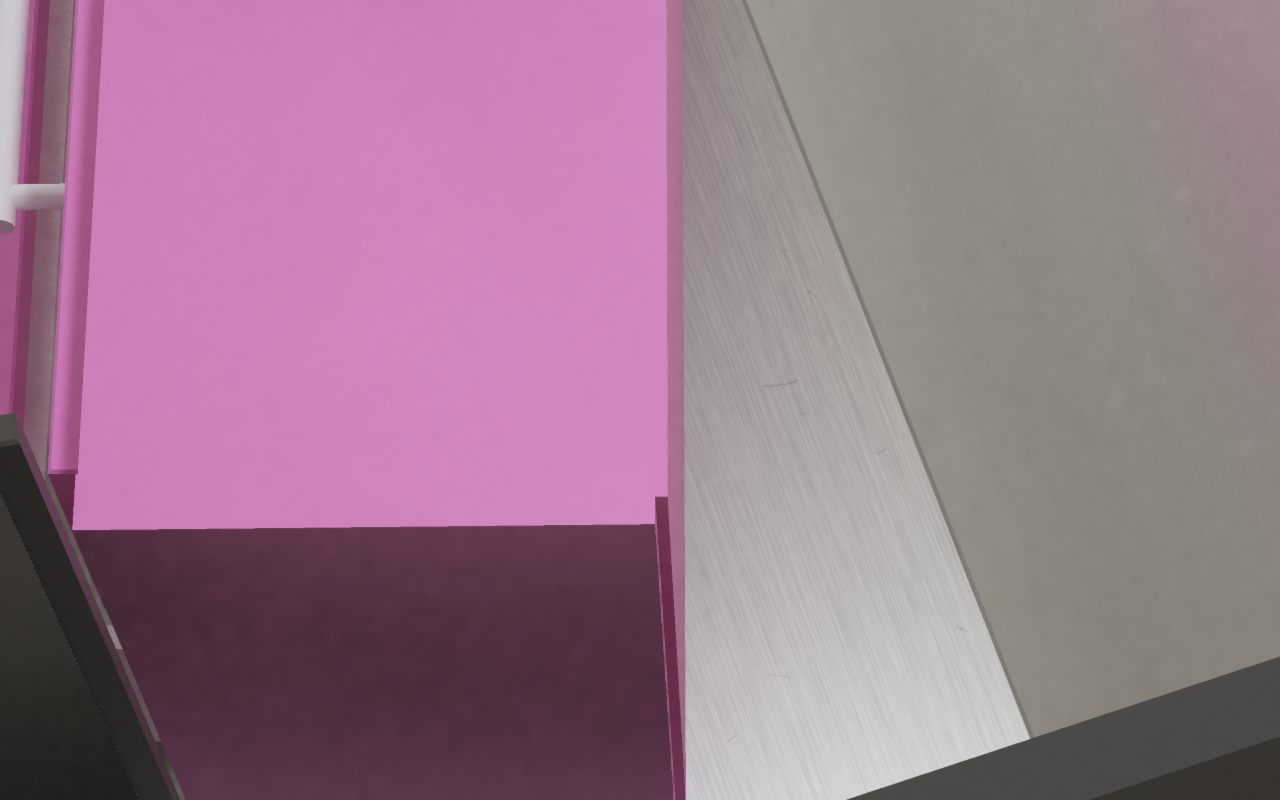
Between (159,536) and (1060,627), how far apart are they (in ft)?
3.315

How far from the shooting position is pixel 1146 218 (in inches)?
65.24

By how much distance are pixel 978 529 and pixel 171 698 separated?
1019mm

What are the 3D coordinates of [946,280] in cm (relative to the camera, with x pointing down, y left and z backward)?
(-6.0, -15.5, -212.1)

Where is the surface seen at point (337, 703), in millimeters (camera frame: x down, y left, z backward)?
(94, 94, -1296)

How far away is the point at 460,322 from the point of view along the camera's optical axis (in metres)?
1.182

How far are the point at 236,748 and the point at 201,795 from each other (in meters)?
0.052

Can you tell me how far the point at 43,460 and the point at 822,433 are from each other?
281 mm

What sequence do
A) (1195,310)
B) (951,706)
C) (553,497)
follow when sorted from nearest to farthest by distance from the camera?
(553,497) → (951,706) → (1195,310)

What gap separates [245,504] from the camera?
1162 mm

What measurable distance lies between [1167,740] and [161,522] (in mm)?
288

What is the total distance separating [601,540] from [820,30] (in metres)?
1.118

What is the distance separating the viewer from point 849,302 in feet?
4.889

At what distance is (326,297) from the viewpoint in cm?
118.6

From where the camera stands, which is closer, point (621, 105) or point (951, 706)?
point (621, 105)

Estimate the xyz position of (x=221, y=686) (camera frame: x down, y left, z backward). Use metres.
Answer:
(0.088, 0.128, -1.281)

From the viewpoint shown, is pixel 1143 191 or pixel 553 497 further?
pixel 1143 191

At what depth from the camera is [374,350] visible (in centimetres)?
118.0

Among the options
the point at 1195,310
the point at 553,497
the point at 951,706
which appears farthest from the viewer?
the point at 1195,310

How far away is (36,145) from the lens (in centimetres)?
139.2

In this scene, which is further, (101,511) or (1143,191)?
(1143,191)

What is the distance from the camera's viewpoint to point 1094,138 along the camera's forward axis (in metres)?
1.702

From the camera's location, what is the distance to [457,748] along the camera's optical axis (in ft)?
4.385
